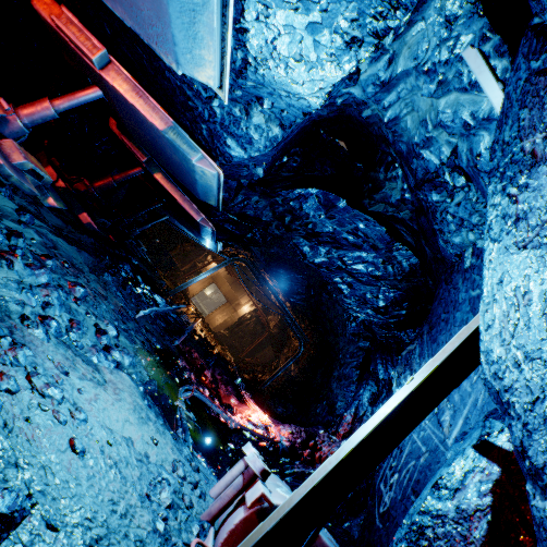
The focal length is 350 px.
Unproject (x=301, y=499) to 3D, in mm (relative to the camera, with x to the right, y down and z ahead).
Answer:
(172, 1404, 2063)

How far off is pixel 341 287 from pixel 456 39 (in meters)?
4.50

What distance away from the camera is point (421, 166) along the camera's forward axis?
4338mm

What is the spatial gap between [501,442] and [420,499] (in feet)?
2.50

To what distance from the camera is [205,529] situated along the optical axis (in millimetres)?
2670

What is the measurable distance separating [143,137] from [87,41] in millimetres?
1354

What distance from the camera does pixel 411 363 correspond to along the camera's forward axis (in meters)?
4.85

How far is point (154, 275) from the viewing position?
1399 cm

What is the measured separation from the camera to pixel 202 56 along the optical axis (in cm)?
253

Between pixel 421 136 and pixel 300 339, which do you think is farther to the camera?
pixel 300 339

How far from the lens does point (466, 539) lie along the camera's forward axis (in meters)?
1.96

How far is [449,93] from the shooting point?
124 inches

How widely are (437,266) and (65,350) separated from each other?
532 centimetres

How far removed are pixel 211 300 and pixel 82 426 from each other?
57.0 m

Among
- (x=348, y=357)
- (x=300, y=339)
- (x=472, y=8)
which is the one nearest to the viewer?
(x=472, y=8)

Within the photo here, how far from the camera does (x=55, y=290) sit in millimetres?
3288

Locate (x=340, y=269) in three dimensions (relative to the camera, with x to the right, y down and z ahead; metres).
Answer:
(1.26, -0.05, 6.59)

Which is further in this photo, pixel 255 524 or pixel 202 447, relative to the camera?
pixel 202 447

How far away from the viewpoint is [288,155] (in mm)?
6690

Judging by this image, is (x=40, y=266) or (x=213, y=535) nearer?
(x=213, y=535)

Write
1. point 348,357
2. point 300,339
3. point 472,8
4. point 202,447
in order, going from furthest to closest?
point 300,339 > point 348,357 > point 202,447 > point 472,8

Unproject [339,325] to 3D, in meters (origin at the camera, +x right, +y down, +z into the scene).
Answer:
(2.08, 1.67, 10.94)

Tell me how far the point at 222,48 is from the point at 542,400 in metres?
2.66
